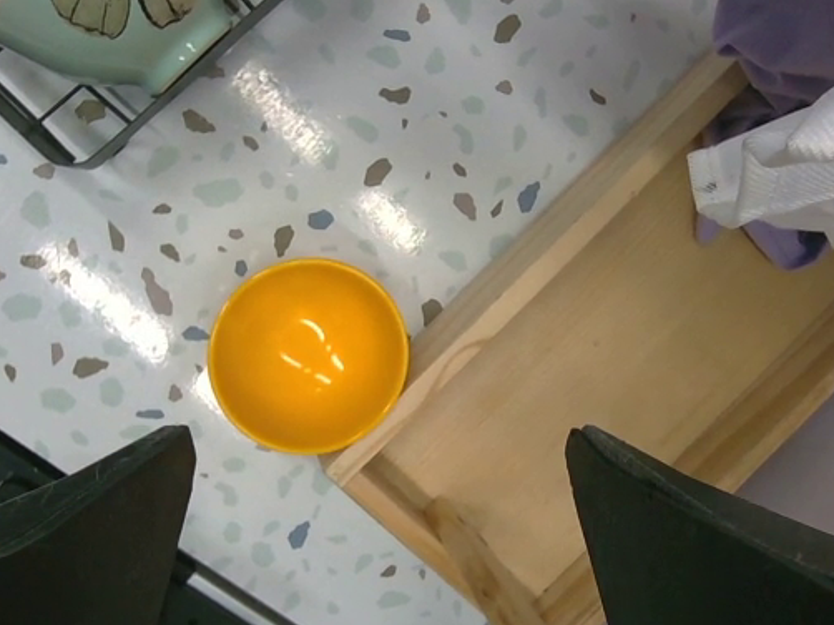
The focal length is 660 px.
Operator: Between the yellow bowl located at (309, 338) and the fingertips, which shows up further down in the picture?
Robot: the fingertips
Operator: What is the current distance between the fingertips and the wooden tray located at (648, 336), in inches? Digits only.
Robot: 14.8
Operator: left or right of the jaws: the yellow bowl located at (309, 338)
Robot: left
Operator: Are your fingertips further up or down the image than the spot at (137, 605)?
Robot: up
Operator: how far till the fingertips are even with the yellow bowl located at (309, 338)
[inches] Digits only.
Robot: 7.0
